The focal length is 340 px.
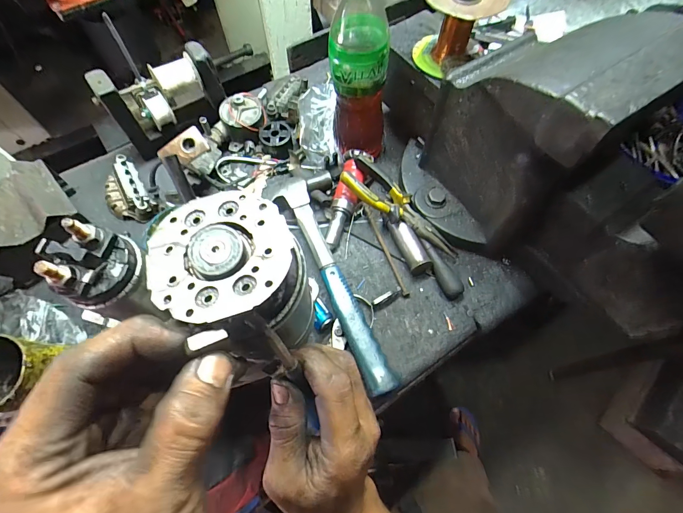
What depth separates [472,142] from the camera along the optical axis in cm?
42.4

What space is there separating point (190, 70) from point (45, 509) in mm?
543

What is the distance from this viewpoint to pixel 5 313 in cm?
44.6

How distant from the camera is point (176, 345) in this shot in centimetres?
14.8

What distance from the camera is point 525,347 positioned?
1.38 meters

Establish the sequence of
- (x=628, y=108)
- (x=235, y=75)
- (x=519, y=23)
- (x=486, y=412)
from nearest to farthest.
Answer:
(x=628, y=108)
(x=519, y=23)
(x=235, y=75)
(x=486, y=412)

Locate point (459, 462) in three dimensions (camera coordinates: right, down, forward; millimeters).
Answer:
(231, 402, 671)

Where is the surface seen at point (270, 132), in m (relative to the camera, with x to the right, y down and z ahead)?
(-0.118, -0.206, 0.570)

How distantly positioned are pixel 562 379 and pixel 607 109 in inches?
54.22

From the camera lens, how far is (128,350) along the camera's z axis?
140 mm

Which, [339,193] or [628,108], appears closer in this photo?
[628,108]

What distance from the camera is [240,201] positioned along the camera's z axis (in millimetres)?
180

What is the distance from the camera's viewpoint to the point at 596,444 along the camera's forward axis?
1.23 m

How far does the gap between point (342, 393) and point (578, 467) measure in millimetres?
1414

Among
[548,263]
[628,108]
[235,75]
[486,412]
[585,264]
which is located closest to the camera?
[628,108]

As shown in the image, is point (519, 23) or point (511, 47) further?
point (519, 23)

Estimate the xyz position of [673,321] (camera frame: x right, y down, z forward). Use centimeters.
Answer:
(34.2, 6.6, 35.4)

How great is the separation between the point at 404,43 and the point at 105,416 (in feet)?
1.76

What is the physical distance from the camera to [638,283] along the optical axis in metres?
0.36

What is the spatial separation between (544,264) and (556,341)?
1075 mm

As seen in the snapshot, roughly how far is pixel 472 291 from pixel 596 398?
4.033ft

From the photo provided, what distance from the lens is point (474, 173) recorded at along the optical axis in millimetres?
450

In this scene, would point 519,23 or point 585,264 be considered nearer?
point 585,264
